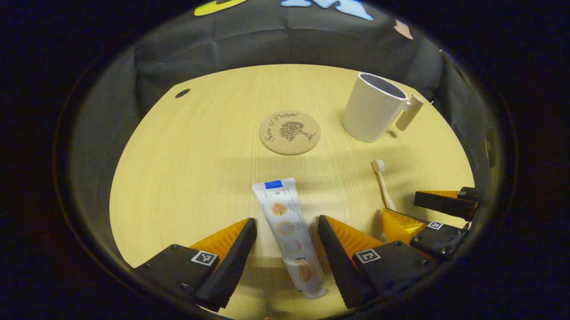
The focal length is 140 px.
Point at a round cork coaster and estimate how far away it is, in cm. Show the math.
Pixel: (290, 130)
Opposite edges: (259, 132), (320, 132)
Span in the image = 320 - 259 = 61 px
Actual span ≈ 9.7 cm
Depth = focal length × actual span / span in the image = 140 × 9.7 / 61 = 22.3 cm
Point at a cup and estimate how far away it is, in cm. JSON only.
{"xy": [379, 99], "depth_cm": 13.8}
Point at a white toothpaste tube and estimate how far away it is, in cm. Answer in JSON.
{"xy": [276, 192], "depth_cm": 16.4}
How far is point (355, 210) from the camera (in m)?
0.158
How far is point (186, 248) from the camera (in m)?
0.064
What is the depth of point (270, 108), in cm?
25.2
